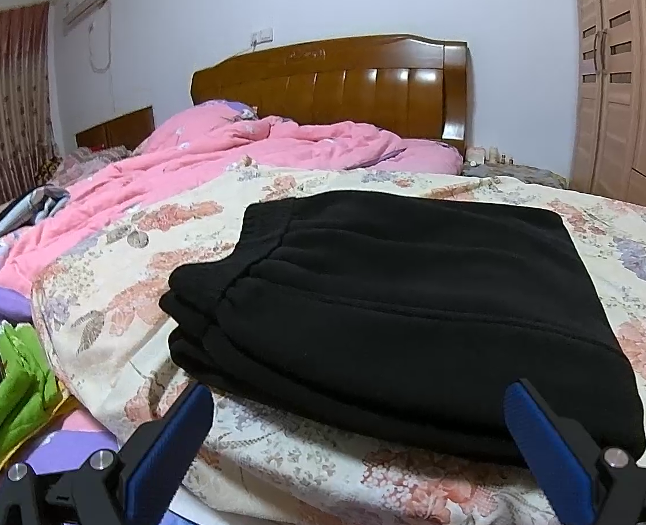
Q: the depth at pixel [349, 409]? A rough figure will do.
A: 156mm or so.
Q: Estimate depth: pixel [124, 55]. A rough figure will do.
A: Maybe 2382mm.
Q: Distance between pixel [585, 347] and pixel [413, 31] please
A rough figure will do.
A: They're about 1958mm apart.
